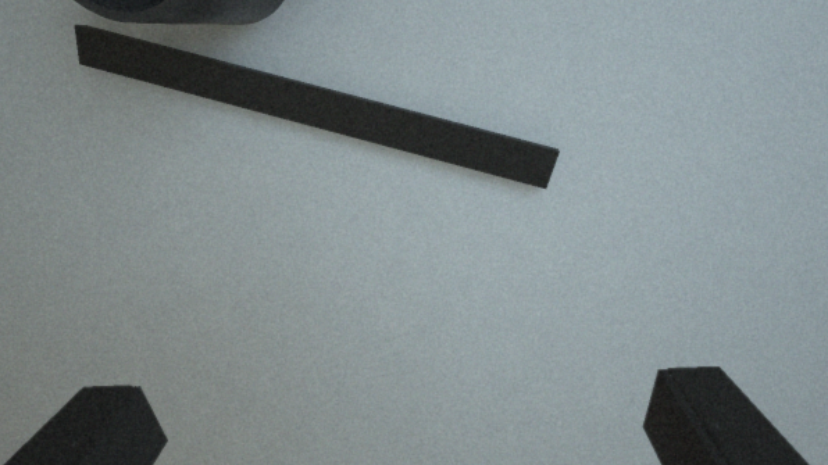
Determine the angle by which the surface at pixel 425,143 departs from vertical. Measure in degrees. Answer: 90
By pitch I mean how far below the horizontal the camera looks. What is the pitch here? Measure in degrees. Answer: 63
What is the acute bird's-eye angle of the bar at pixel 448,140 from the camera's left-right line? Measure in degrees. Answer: 12
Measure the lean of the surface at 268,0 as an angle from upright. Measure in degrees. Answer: 1
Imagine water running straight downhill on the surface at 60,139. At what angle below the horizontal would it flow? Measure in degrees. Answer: 0
